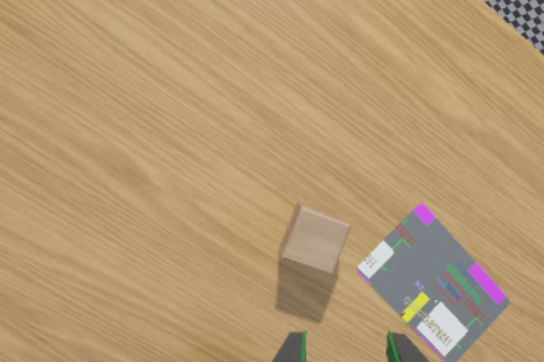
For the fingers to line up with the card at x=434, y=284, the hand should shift 6 cm right.
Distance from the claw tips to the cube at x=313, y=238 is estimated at 5 cm.
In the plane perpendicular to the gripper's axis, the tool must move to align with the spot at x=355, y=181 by 1 cm right and 4 cm up.
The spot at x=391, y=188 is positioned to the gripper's right.
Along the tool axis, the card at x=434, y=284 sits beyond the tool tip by 8 cm.
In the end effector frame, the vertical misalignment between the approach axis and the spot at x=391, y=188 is 4 cm up.
